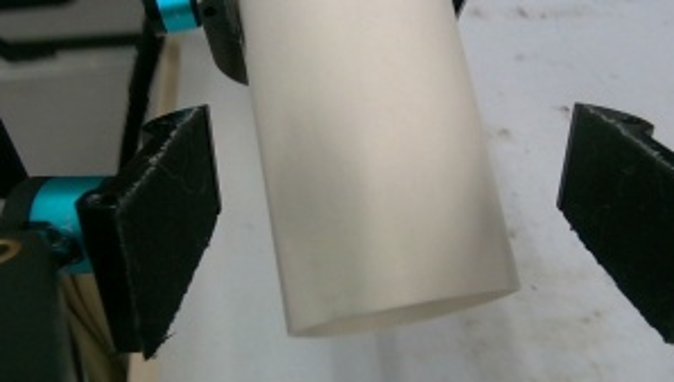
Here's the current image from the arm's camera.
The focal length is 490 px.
<question>Distance of the spot at pixel (552, 313) relative to the spot at pixel (435, 261), in cm? Number only.</question>
<answer>17.2</answer>
<question>distance from camera to the spot at pixel (274, 292), in cm? Number only.</question>
<answer>24.6</answer>
<question>The spot at pixel (231, 328) — depth, in cm? Number only.</question>
<answer>23.5</answer>
<question>Which is nearest the camera out of the spot at pixel (37, 114) and the spot at pixel (168, 369)?</question>
<answer>spot at pixel (168, 369)</answer>
